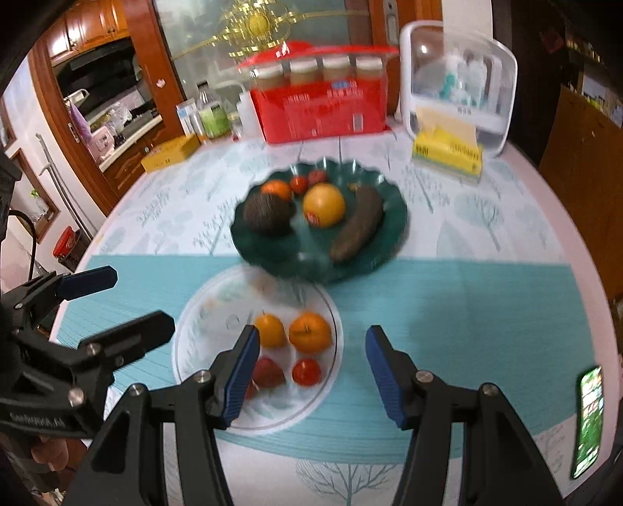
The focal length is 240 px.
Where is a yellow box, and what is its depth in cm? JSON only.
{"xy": [176, 150], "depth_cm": 53.0}
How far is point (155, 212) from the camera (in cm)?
42.9
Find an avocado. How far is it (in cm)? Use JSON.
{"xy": [267, 213], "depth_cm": 27.9}
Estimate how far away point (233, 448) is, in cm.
17.5
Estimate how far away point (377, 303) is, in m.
0.249
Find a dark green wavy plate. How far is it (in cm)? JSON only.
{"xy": [299, 253], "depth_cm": 29.6}
